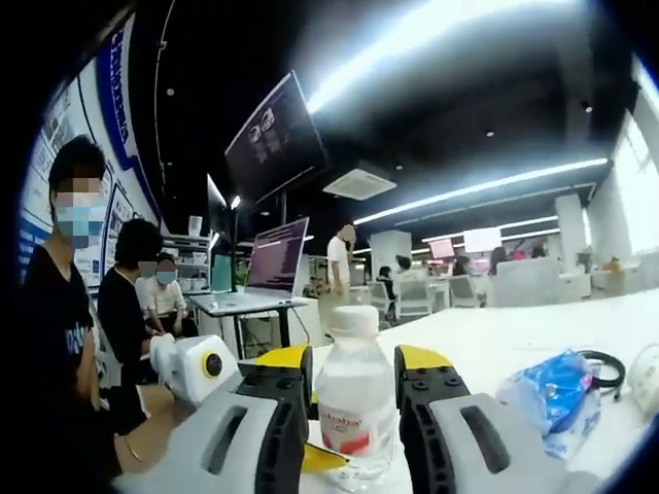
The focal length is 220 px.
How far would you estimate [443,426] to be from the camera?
0.046 m
